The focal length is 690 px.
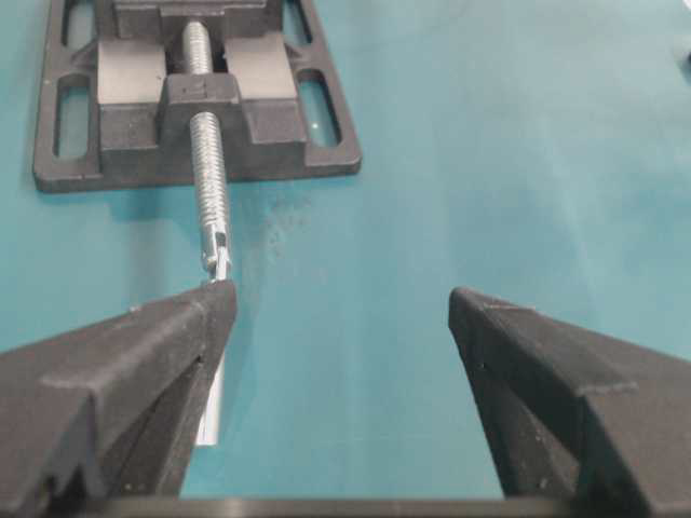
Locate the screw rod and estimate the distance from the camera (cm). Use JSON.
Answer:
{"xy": [211, 178], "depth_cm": 30.3}

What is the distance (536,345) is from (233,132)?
253 mm

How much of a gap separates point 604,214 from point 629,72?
0.150 meters

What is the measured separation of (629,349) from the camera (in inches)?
4.41

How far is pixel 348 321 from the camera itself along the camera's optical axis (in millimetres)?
321

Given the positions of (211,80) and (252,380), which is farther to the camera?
(211,80)

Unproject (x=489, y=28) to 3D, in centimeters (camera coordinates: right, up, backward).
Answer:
(11.2, 16.1, -48.9)

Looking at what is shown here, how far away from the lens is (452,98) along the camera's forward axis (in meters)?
0.434

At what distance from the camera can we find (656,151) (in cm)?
42.7

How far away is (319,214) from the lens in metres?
0.360

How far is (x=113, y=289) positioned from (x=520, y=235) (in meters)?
0.210

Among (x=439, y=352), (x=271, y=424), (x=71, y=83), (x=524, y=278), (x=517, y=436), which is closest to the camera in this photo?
(x=517, y=436)

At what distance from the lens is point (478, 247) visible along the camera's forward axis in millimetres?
359

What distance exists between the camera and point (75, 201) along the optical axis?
1.128 ft

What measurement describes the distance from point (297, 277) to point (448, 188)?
0.108 m

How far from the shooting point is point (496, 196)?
1.262 feet

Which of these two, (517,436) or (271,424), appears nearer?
(517,436)

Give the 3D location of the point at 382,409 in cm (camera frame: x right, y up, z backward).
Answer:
(2.1, -6.7, -29.6)
